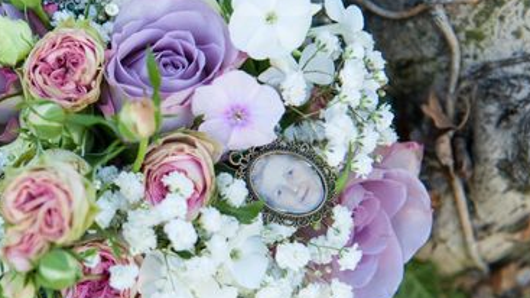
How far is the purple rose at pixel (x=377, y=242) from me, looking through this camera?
47.6 cm
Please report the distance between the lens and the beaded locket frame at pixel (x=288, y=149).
45.6 cm
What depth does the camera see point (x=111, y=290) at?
44.6 cm
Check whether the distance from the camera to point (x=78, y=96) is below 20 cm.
nope
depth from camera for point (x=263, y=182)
45.2 cm
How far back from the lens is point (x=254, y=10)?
45.0 cm
